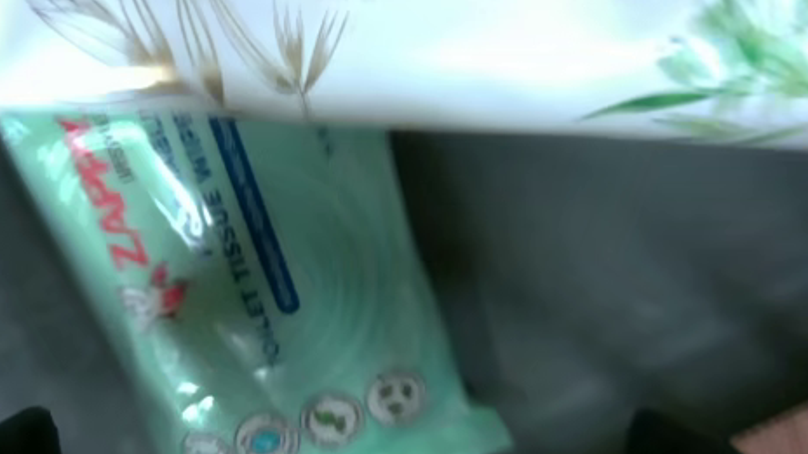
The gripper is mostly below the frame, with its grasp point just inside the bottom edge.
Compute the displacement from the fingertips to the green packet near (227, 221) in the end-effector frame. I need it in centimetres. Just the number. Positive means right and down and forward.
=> [-2.1, -2.4, +3.7]
